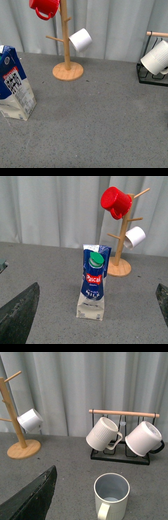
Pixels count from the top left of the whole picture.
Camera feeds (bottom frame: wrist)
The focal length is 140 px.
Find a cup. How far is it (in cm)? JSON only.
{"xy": [111, 495], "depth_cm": 39.7}
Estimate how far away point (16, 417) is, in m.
0.521
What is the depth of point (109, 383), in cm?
57.2
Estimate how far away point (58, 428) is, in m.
0.684
